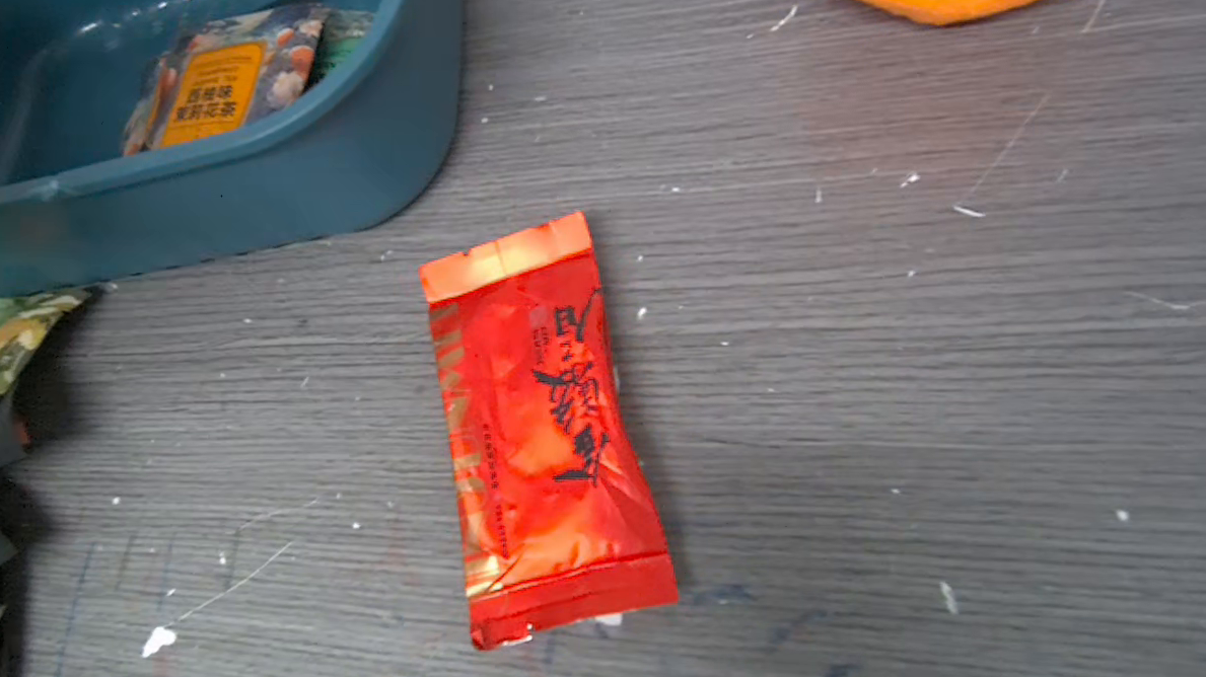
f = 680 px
(1) Can I get the width of the red tea bag @ column 543, row 429?
Solution: Approximately 1.9 inches.
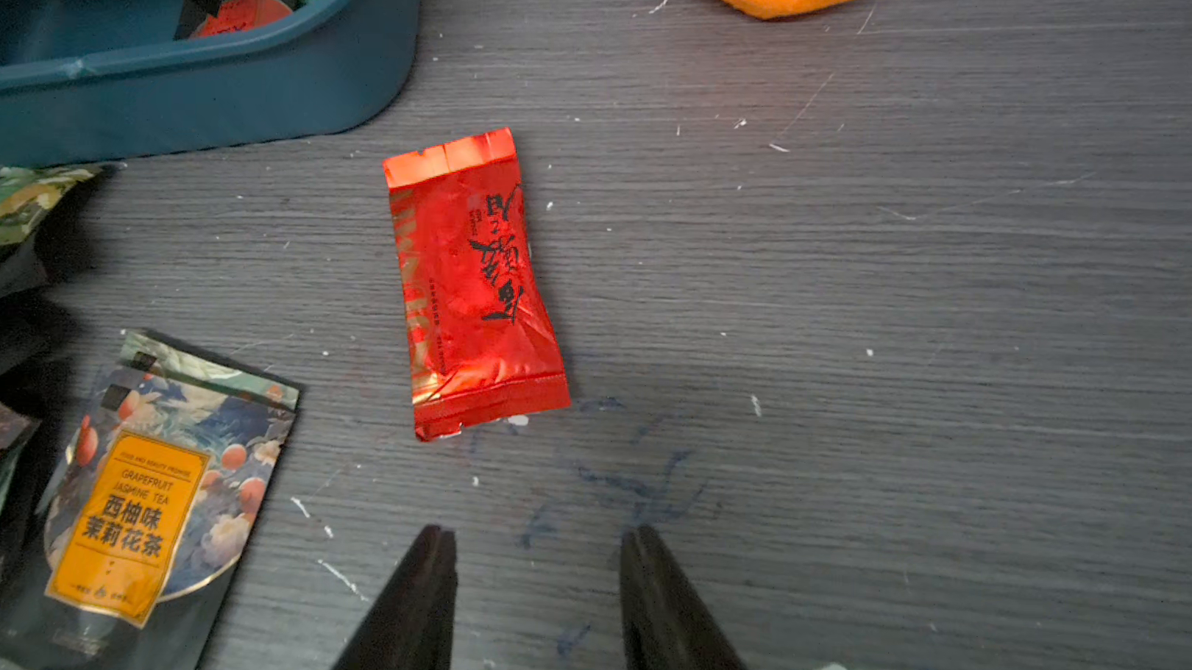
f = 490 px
(2) Can I get the width of the red bag @ column 472, row 281?
Solution: Approximately 1.9 inches.
